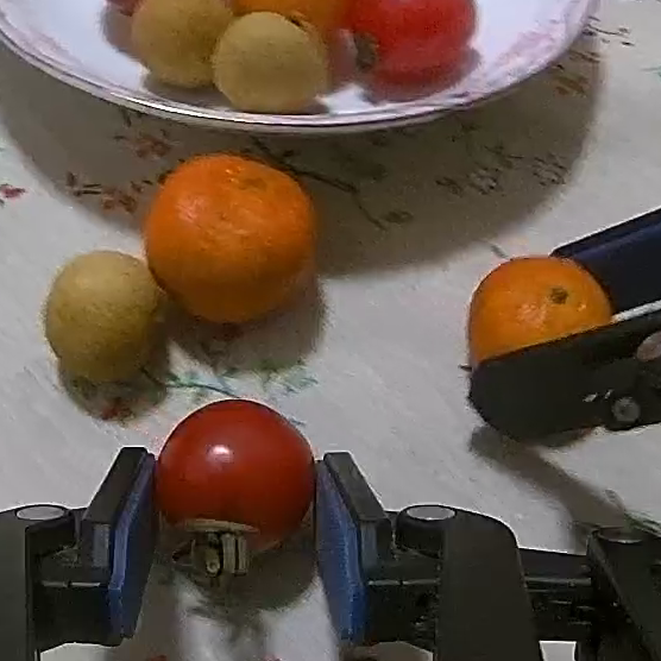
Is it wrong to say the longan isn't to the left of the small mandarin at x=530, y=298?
Yes
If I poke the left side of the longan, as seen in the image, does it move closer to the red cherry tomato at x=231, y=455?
Yes
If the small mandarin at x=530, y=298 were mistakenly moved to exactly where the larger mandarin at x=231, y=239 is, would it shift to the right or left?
Left
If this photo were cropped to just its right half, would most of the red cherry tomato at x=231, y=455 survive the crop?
No
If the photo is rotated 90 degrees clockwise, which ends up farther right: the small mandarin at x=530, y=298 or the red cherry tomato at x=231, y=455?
The small mandarin
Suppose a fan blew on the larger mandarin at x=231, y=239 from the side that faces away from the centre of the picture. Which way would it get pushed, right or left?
Right
